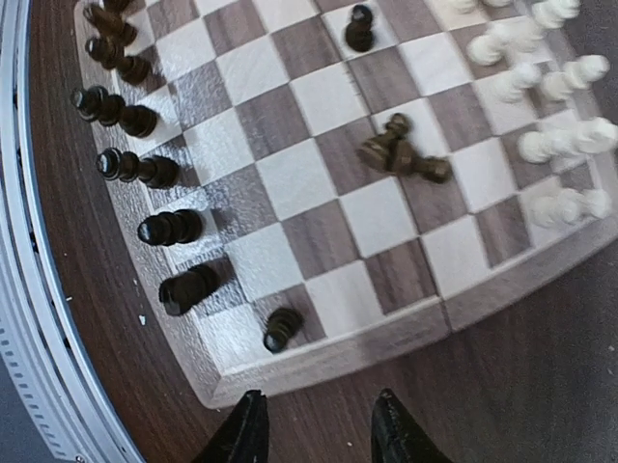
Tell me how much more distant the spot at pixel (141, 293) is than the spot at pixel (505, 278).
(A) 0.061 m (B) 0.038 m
(B) 0.038 m
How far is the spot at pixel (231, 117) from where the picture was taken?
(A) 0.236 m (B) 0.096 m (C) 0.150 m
(C) 0.150 m
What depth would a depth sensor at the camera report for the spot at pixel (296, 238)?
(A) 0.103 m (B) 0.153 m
(B) 0.153 m
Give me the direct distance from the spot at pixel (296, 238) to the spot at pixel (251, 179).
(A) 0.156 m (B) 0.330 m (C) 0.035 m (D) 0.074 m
(C) 0.035 m
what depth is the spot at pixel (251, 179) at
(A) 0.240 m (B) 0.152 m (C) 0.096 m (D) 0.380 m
(B) 0.152 m
